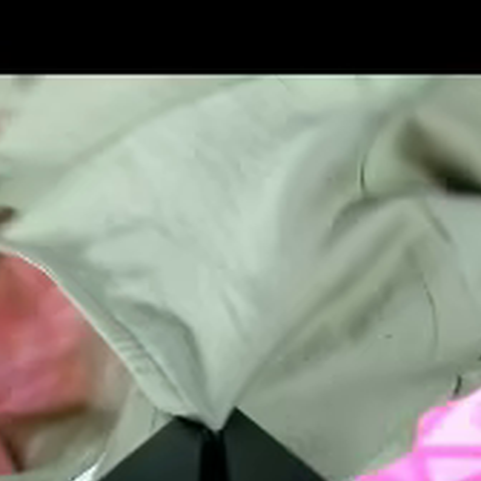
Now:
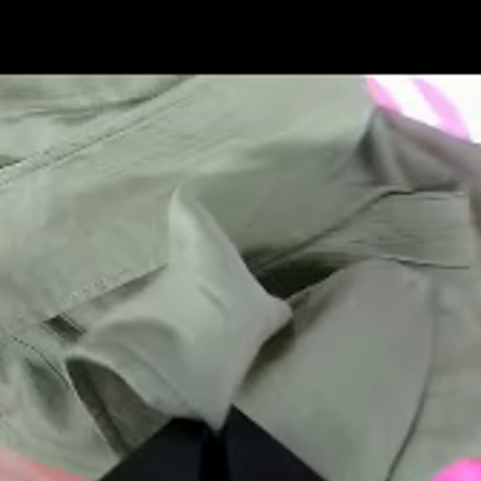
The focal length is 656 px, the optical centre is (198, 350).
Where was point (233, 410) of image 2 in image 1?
on the gripper
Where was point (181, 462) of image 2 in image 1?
on the gripper
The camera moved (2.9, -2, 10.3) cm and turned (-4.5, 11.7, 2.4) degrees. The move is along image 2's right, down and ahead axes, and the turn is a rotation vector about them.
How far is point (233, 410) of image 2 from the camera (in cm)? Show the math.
Match in image 1: it moves with the camera, so can't triangulate
Depth by eye ≈ 15.2 cm
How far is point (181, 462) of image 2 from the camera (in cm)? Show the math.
Match in image 1: it moves with the camera, so can't triangulate
Depth by eye ≈ 12.5 cm
